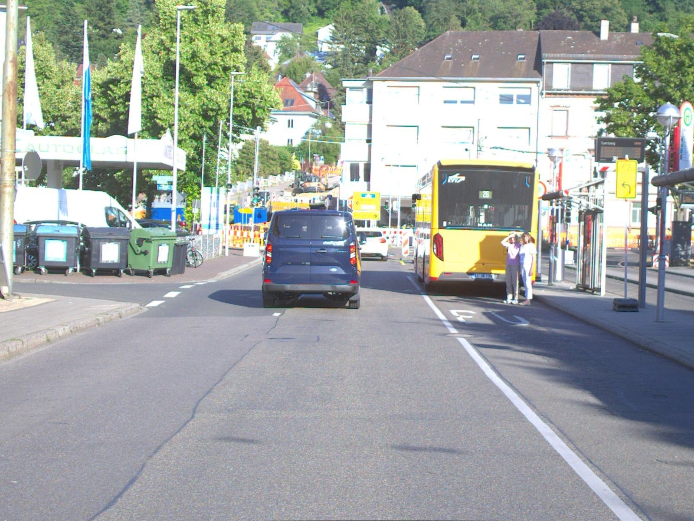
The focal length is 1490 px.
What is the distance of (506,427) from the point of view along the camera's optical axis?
12300 millimetres

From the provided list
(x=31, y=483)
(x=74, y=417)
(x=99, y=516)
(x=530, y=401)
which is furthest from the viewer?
(x=530, y=401)

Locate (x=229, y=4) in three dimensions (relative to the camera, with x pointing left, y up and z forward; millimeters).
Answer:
(6175, 13352, 78364)

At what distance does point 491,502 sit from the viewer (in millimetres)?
8798

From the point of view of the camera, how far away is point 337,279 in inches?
1139

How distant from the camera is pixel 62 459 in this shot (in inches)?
408

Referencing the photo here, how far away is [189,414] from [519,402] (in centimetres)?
333

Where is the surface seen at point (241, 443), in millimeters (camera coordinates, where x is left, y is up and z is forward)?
(784, -1360, 11109)

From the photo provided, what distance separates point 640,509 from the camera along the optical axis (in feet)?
28.6

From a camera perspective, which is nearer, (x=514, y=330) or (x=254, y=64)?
(x=514, y=330)

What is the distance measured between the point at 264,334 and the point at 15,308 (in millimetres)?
6031

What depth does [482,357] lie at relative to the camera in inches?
755

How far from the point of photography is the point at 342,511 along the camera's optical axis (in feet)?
27.6

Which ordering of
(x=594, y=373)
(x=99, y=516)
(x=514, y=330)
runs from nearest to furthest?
(x=99, y=516) < (x=594, y=373) < (x=514, y=330)

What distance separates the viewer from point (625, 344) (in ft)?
73.3

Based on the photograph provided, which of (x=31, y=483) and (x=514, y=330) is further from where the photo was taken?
(x=514, y=330)

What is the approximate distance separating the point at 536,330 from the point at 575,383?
884cm

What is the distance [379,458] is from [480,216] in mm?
24743

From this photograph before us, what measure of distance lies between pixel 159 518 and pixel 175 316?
19.4m

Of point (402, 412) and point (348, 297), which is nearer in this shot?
point (402, 412)

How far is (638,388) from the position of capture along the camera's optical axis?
15979 millimetres

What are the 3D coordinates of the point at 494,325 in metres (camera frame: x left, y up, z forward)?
(-2.57, -1.12, 25.96)

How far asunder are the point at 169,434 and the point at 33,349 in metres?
8.29
